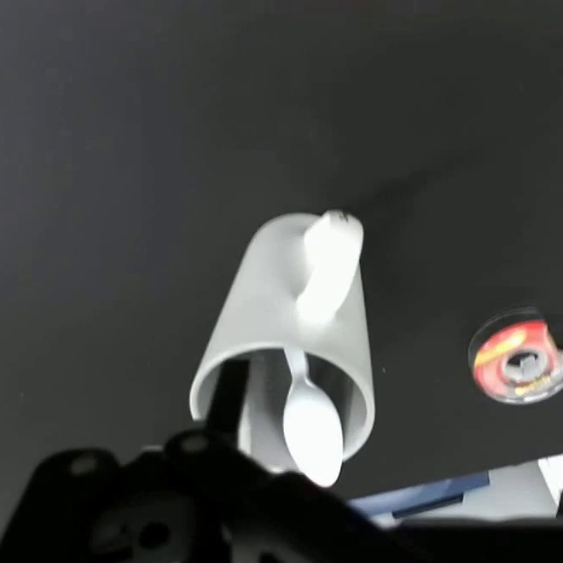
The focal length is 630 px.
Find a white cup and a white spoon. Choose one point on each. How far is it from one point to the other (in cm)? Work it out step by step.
White cup: at (294, 301), depth ≈ 28.7 cm
White spoon: at (310, 423), depth ≈ 28.6 cm
Offset in the image plane ≈ 5.6 cm
Depth offset = 28.7 - 28.6 = 0.1 cm
Straight-line distance = √(offset in the image plane² + depth offset²) = √(5.6² + 0.1²) = 5.6 cm
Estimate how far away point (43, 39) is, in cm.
32.2
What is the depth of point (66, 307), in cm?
42.8
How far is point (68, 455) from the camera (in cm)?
10.7
